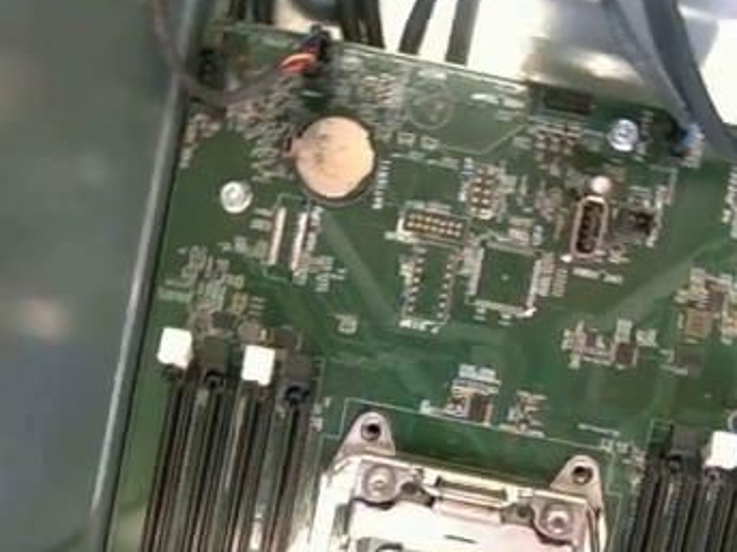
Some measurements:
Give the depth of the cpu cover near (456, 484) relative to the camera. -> 0.211m
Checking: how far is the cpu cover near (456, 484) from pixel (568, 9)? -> 0.131m
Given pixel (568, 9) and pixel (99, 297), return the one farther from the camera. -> Pixel (568, 9)
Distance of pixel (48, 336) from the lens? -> 0.176m
